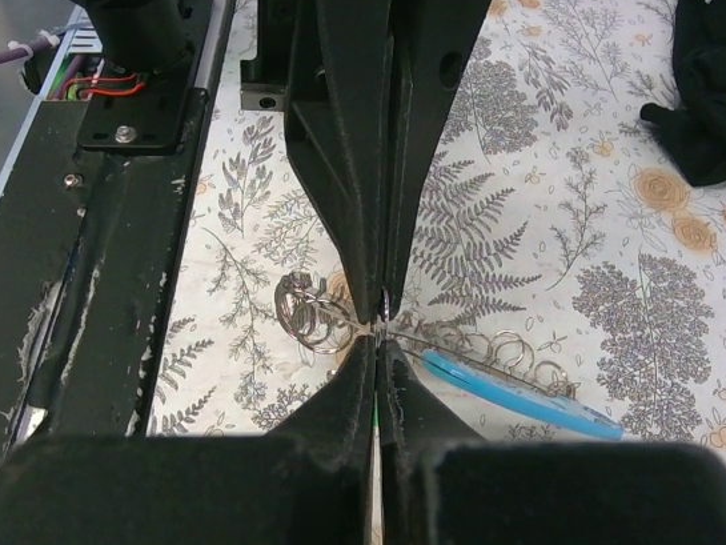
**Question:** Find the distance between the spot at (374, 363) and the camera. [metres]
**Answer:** 0.123

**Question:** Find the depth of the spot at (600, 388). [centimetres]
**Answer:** 29.4

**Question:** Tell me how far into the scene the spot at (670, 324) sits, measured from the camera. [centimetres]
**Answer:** 31.5

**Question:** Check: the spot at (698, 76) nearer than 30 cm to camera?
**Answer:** no

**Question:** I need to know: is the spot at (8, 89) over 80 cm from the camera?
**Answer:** no

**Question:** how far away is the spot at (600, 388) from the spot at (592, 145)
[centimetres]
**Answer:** 19.4

